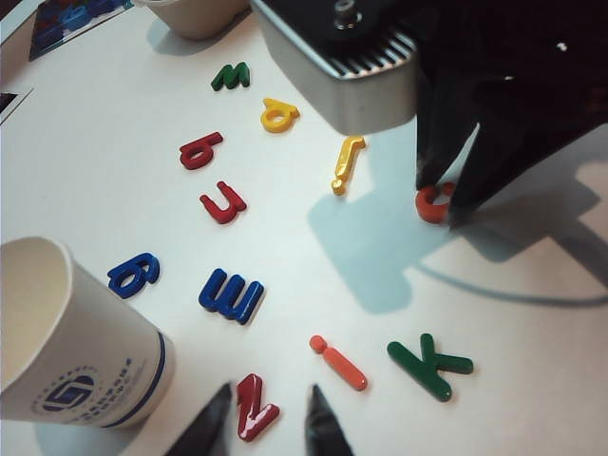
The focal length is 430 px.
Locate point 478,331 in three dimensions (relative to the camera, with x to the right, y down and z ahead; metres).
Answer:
(0.071, 0.044, 0.186)

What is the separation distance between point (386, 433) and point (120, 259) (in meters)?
0.196

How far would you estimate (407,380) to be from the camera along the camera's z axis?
184mm

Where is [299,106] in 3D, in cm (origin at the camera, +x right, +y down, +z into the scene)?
(-0.9, -8.6, 30.3)

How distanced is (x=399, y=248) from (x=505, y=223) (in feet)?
0.169

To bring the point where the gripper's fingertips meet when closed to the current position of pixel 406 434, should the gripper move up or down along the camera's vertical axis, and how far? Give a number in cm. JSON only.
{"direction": "down", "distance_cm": 4.5}

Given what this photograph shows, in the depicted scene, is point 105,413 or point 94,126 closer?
point 105,413

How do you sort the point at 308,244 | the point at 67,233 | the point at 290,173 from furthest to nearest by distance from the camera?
the point at 67,233
the point at 290,173
the point at 308,244

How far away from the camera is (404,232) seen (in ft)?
0.732

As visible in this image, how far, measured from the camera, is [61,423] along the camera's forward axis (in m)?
0.179

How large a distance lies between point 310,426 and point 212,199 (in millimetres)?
156

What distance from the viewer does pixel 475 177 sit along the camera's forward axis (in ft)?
0.599

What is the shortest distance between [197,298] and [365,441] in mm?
119

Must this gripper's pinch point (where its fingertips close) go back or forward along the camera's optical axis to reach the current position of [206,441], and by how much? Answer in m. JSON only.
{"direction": "back", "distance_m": 0.018}

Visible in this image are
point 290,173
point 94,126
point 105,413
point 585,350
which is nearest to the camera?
point 585,350

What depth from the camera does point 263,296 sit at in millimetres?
229

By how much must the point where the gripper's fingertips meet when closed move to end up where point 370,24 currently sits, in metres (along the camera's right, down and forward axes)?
(0.025, -0.093, 0.022)

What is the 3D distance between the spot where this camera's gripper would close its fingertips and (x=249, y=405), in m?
0.111

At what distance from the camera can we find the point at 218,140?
309mm

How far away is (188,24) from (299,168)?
0.655 ft

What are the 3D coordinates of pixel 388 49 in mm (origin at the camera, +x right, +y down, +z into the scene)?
(21, -49, 118)

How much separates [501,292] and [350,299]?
2.70 inches

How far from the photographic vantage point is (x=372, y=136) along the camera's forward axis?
26.6 centimetres

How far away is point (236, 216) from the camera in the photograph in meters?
0.267

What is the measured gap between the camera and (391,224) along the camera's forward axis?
228mm

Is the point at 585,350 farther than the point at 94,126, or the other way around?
the point at 94,126

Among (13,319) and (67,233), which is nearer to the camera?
(13,319)
